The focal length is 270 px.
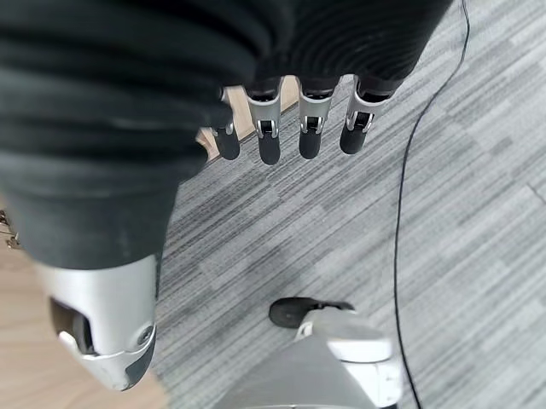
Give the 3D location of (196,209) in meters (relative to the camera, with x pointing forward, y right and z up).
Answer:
(0.688, -0.160, 0.020)

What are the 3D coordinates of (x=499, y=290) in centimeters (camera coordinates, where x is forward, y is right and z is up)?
(57.7, 51.5, -15.7)

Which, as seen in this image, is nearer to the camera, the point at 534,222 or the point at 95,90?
the point at 95,90

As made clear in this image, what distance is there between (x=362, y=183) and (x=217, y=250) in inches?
15.31

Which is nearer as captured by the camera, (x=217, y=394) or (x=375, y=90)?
(x=375, y=90)

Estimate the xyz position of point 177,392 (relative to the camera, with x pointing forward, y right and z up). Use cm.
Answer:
(59.3, -18.0, -38.4)

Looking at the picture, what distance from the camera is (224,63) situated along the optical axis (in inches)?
2.31

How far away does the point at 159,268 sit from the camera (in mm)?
85

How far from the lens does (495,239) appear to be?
60.0 centimetres

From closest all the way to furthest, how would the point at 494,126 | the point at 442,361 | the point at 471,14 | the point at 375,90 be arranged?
1. the point at 375,90
2. the point at 442,361
3. the point at 494,126
4. the point at 471,14

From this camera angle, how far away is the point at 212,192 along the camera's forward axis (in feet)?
2.28

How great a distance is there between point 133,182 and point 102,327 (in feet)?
0.16

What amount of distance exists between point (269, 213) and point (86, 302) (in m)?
0.60

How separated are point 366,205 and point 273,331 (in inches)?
14.32

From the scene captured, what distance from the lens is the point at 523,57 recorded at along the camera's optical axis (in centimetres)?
68.9

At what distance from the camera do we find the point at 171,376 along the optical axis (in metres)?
0.60

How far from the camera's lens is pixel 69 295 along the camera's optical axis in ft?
0.23

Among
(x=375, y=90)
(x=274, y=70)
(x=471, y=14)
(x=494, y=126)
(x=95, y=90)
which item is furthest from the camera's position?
(x=471, y=14)

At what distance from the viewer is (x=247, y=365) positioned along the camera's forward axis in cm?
59.5

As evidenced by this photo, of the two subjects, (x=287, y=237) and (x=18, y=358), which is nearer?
(x=18, y=358)

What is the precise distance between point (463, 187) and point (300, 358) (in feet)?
2.01

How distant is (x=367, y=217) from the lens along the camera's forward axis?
2.101 feet

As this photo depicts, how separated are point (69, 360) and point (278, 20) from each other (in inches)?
26.90
